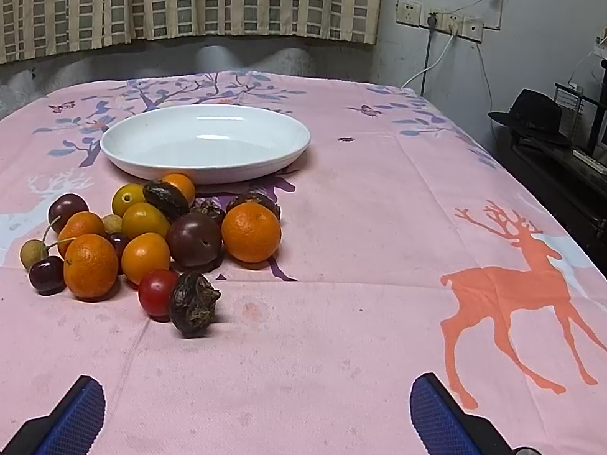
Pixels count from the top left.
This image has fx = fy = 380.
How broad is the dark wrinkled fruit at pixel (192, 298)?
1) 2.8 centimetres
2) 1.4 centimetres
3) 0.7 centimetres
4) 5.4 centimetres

1)

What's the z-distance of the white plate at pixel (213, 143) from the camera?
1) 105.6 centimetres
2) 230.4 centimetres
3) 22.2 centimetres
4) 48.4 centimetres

4)

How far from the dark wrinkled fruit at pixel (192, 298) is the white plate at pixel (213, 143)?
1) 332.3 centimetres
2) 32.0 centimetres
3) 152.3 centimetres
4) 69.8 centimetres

2)

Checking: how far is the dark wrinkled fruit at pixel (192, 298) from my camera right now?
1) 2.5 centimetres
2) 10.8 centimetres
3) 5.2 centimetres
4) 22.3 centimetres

4)

